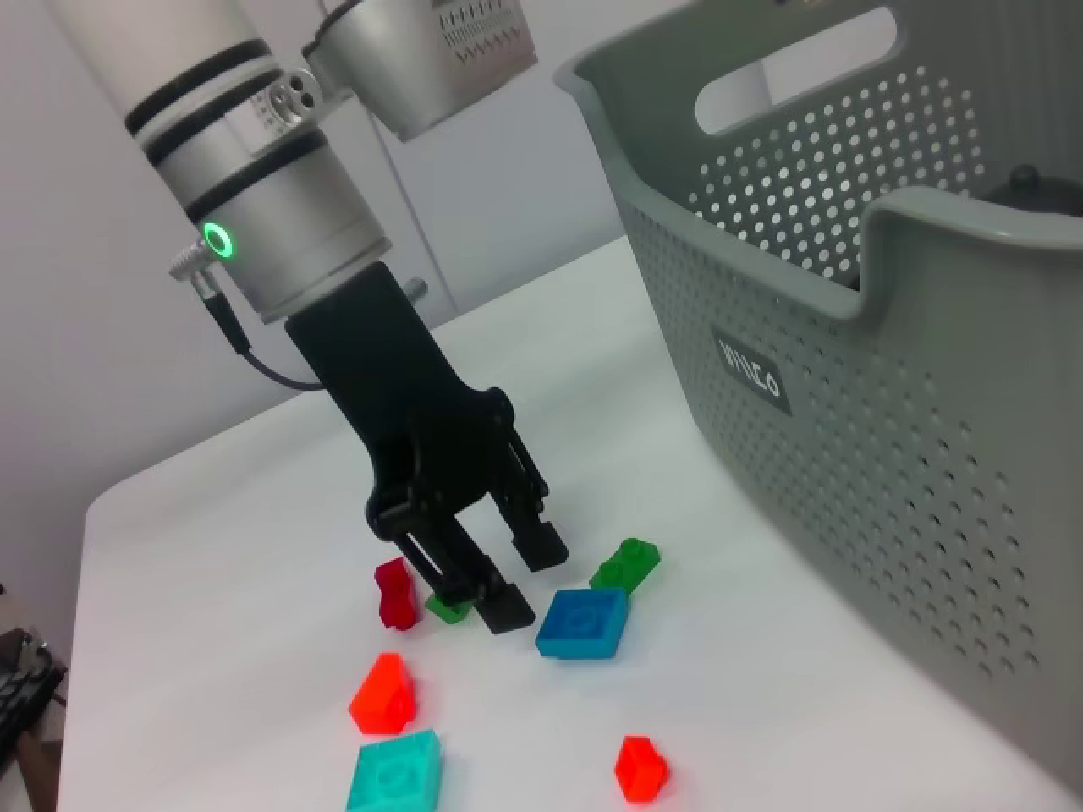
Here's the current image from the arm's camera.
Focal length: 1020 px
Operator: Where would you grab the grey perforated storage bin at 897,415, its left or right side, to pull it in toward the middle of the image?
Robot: left
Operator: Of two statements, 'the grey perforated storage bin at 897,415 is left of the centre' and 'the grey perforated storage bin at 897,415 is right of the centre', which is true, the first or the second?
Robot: the second
